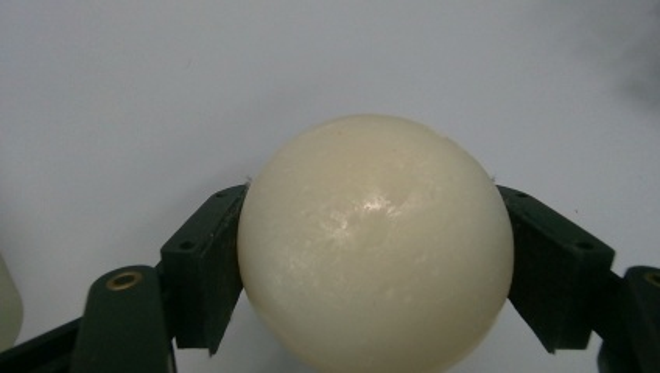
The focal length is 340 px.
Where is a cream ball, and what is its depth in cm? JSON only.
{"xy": [377, 237], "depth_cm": 6.7}
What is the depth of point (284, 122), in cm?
18.0
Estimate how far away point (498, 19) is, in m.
0.227
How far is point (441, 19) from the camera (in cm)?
22.5
